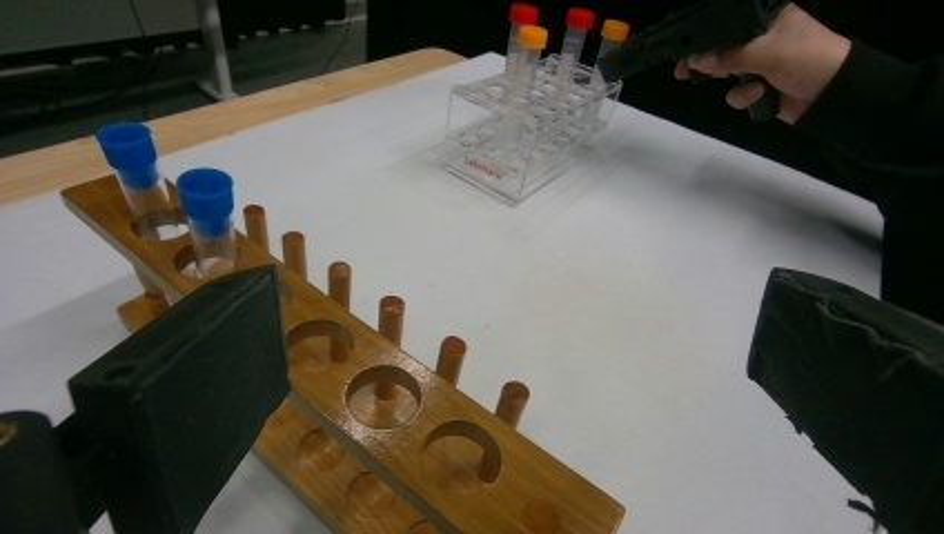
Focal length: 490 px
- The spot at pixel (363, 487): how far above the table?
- 15 millimeters.
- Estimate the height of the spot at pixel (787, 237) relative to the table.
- 0 millimeters.
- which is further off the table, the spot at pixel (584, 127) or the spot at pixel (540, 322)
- The spot at pixel (584, 127).
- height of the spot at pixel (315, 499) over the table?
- 16 millimeters.
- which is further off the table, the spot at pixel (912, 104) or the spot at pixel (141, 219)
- The spot at pixel (912, 104).
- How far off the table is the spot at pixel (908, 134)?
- 105 millimeters.
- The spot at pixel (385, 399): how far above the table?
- 17 millimeters.
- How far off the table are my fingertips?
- 137 millimeters.
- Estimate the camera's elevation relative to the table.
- 216 millimeters.
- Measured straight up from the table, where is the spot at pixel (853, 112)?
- 109 millimeters.
